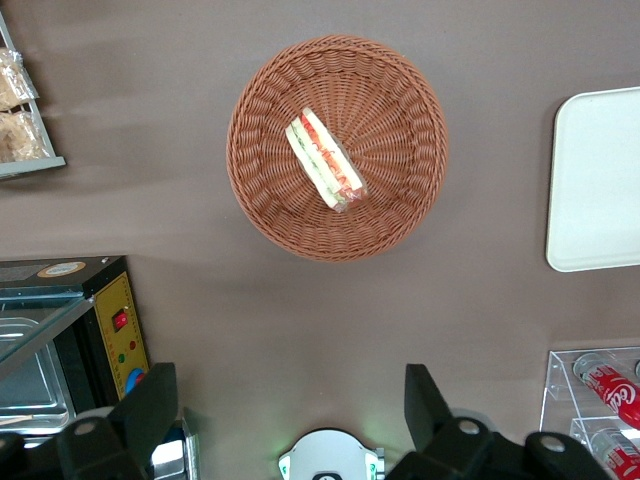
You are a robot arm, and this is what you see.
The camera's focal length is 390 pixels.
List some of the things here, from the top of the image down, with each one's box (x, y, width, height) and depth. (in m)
1. gray rack: [0, 13, 66, 166]; 0.519 m
2. brown wicker basket: [227, 35, 221, 227]; 0.533 m
3. white tray: [547, 87, 93, 185]; 0.587 m
4. wrapped sandwich: [285, 108, 83, 104]; 0.477 m
5. packaged bread: [0, 112, 50, 50]; 0.521 m
6. black toaster oven: [0, 256, 149, 181]; 0.509 m
7. clear plastic bin: [540, 347, 100, 104]; 0.696 m
8. red soda bottle: [573, 353, 67, 76]; 0.565 m

